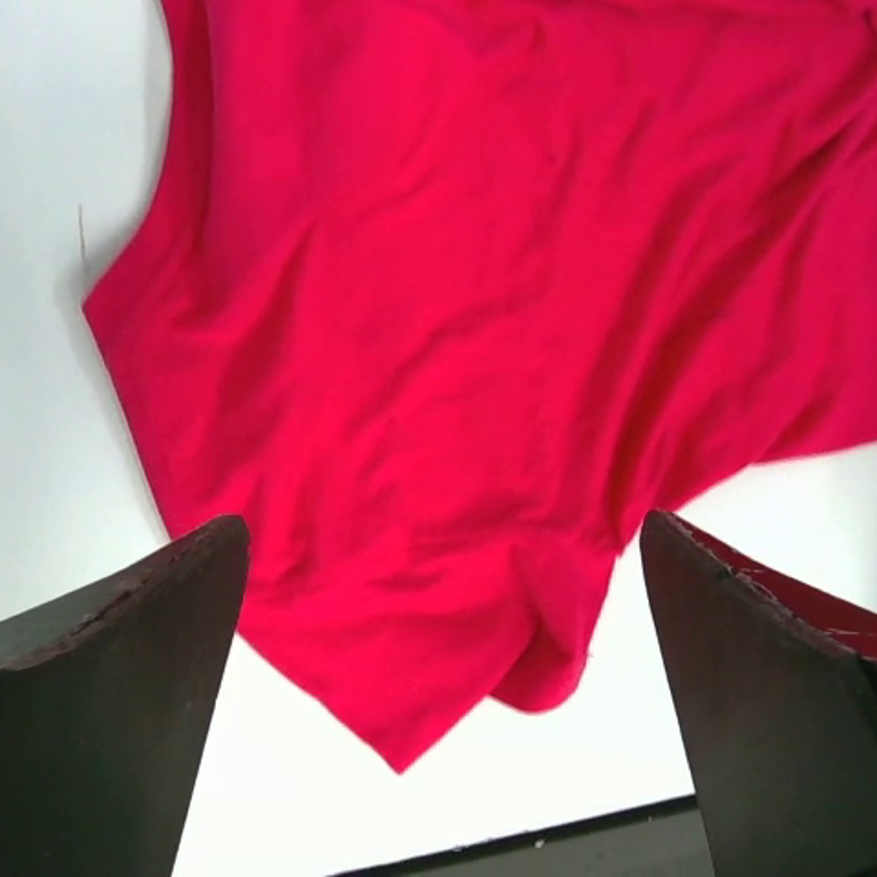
How far in front of the tool tip does the red cloth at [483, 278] sit along the approach axis, ignoring sideways offset? Answer: approx. 7.2 inches
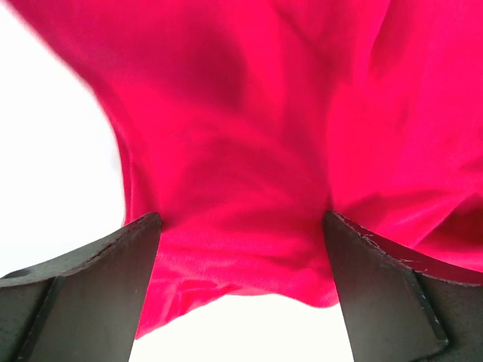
How far in front of the tool tip does the red cloth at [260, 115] sit along the approach axis, ignoring sideways offset? Answer: approx. 0.8 inches
